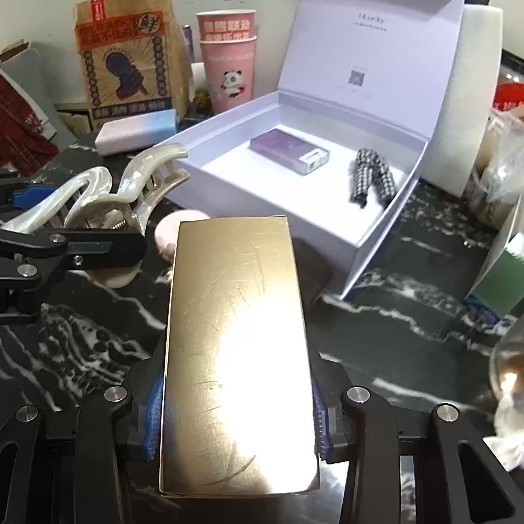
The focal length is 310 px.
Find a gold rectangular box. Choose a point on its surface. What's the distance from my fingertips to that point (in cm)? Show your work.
Where the fingertips would meet: at (240, 338), depth ≈ 12.9 cm
Gold rectangular box: at (239, 352), depth ≈ 9.2 cm
Forward = object depth - fingertip depth = 9.2 - 12.9 = -3.7 cm
Right of the fingertips ≈ -0.1 cm
Down from the fingertips ≈ -0.6 cm
Straight-line distance = √(forward² + right² + down²) = √((-3.7)² + (-0.1)² + (-0.6)²) = 3.7 cm
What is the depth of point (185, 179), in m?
0.184
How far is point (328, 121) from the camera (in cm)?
37.7
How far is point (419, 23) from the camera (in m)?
0.244
